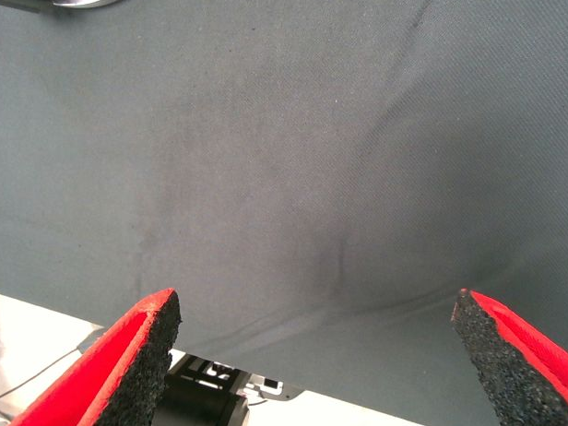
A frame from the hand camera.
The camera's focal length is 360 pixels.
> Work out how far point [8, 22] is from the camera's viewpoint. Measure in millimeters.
183 millimeters.
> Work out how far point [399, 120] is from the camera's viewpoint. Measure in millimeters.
161 millimeters.
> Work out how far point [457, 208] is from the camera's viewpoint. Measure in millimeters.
168 millimeters.
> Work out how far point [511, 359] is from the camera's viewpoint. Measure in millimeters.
73 millimeters.
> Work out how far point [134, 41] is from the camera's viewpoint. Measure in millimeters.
173 millimeters.
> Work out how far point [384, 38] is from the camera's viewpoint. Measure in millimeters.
152 millimeters.
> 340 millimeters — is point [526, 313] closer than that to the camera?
Yes.
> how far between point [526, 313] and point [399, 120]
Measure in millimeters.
117 millimeters.
